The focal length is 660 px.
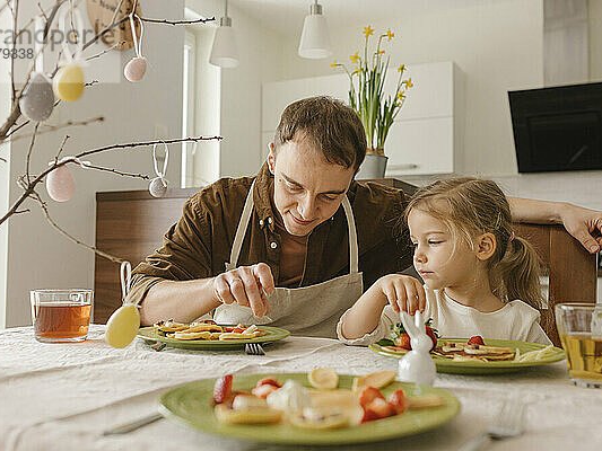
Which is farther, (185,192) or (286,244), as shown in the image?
(185,192)

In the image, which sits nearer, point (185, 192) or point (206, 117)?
point (185, 192)

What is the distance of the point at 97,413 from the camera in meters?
0.62

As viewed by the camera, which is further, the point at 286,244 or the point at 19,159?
the point at 19,159

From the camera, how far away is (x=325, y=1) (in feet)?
15.2

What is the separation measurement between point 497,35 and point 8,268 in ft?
12.1

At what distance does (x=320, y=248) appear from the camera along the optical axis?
1621 millimetres

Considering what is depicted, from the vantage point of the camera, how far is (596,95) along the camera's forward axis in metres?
3.94

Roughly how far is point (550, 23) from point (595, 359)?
398 cm

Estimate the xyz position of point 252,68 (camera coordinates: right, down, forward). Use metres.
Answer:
(-0.36, -1.17, 4.87)

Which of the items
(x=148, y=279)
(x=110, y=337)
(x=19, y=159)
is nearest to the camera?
(x=110, y=337)

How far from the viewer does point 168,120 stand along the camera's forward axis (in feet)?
9.41

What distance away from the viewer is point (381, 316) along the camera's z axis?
120 cm

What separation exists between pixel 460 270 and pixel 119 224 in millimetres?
1505

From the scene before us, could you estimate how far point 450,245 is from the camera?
1368 millimetres

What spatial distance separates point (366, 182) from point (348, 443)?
148 cm

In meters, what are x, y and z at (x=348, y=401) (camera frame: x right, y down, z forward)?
(0.04, 0.15, 0.58)

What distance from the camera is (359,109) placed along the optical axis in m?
2.24

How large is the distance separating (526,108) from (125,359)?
147 inches

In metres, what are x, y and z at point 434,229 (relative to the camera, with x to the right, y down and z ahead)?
(0.28, 0.01, 1.38)

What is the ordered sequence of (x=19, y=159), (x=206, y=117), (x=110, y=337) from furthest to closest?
1. (x=206, y=117)
2. (x=19, y=159)
3. (x=110, y=337)

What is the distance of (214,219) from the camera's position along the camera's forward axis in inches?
62.7

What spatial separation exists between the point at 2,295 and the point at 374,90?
4.56ft
